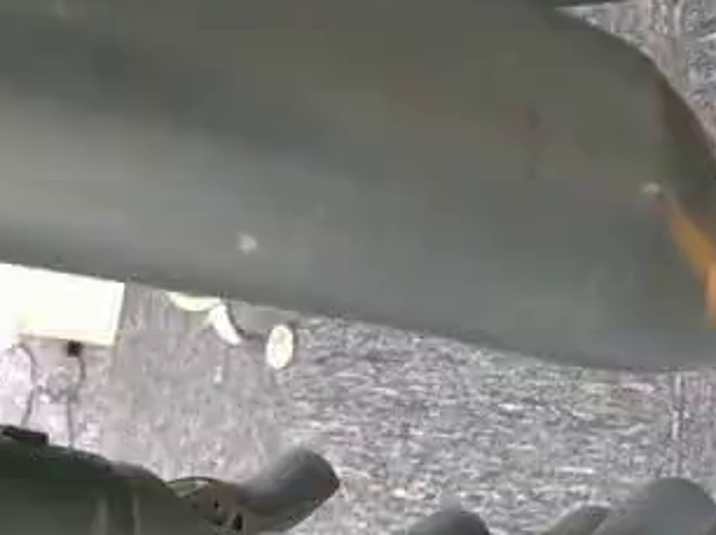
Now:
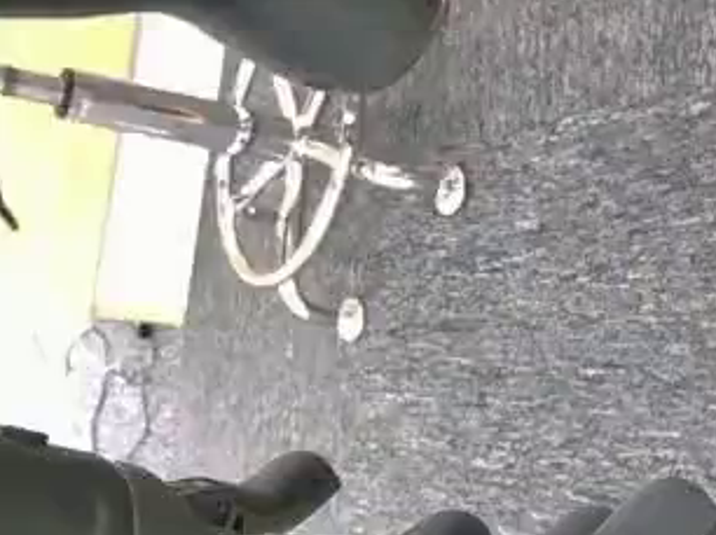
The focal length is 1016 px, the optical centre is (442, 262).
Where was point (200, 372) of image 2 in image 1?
[126, 393]
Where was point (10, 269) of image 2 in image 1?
out of view
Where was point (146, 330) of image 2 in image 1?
[74, 348]
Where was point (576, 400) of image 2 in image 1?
[495, 435]
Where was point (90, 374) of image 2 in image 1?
[14, 392]
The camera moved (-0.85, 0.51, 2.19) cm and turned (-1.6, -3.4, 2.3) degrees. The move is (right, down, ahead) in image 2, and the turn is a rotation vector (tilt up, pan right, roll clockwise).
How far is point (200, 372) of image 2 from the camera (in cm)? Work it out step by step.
Match in image 1: (126, 393)
Lens distortion: small
Without the rotation = (126, 393) rotated by (1.6, 3.4, -2.3) degrees = (197, 373)
Disparity in x = 197 − 200 = -3 px, too small to triangulate
Depth ≈ 138.8 cm
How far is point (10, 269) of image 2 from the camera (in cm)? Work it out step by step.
Match in image 1: out of view, so can't triangulate
Depth ≈ 157.4 cm
